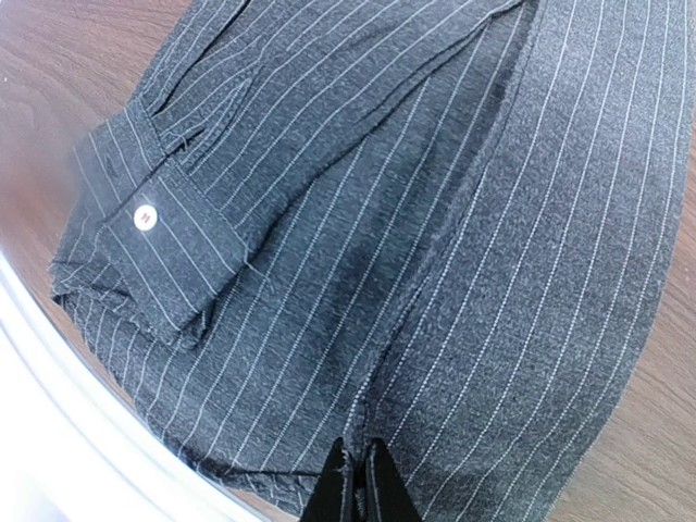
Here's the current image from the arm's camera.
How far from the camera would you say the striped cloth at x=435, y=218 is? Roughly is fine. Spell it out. one hundred twenty-nine millimetres
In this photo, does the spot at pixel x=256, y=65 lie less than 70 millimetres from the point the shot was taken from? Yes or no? no
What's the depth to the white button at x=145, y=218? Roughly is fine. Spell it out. one hundred forty-six millimetres
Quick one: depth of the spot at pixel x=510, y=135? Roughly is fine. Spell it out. one hundred twenty-four millimetres
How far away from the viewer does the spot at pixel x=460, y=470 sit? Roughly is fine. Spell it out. one hundred nineteen millimetres
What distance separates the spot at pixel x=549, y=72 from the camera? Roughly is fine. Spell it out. one hundred twenty-two millimetres
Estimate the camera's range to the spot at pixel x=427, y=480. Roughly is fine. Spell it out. one hundred twenty-one millimetres
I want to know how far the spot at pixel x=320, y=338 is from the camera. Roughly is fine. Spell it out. one hundred thirty-five millimetres
